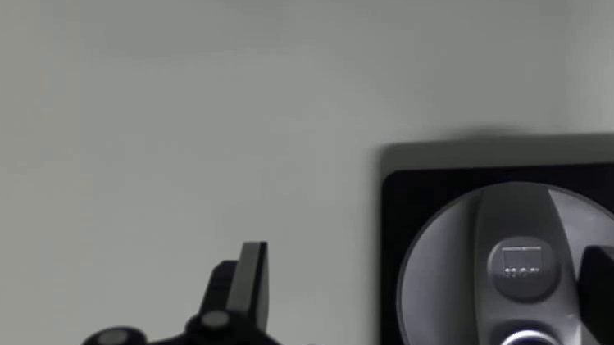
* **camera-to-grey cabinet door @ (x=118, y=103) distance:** 0.241 metres
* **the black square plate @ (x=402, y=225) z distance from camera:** 0.192 metres
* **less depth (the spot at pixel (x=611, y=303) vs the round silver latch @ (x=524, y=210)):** The spot at pixel (x=611, y=303)
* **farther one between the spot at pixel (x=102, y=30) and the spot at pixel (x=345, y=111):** The spot at pixel (x=102, y=30)
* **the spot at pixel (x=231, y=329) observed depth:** 0.111 metres
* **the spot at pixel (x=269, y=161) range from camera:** 0.215 metres
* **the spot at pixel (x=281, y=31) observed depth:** 0.228 metres
